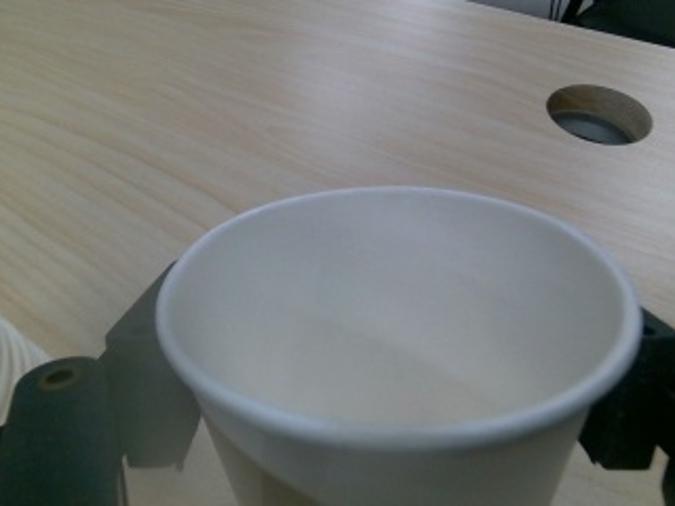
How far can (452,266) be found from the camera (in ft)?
0.347

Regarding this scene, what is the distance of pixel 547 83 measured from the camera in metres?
0.248

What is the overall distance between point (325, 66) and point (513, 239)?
20.3 cm

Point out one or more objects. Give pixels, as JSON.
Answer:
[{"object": "white paper cup", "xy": [401, 317]}]

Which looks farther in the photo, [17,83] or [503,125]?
[17,83]

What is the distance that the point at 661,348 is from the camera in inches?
2.79

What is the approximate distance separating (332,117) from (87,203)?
0.400ft

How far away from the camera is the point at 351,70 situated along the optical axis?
25.9 centimetres

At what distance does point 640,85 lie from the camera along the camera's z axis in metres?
0.244

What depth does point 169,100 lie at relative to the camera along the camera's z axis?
9.69 inches

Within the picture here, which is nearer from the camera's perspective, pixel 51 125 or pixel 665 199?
pixel 665 199

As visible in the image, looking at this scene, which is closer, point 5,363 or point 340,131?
point 5,363

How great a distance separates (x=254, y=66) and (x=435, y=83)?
0.104 meters

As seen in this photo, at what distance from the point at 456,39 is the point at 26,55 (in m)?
0.265

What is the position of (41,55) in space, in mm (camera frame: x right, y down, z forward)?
(-183, -122, 278)

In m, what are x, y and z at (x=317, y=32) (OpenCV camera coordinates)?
(-0.013, -0.139, 0.287)

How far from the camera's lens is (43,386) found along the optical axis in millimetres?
62

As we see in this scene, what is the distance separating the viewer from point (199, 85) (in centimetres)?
25.4
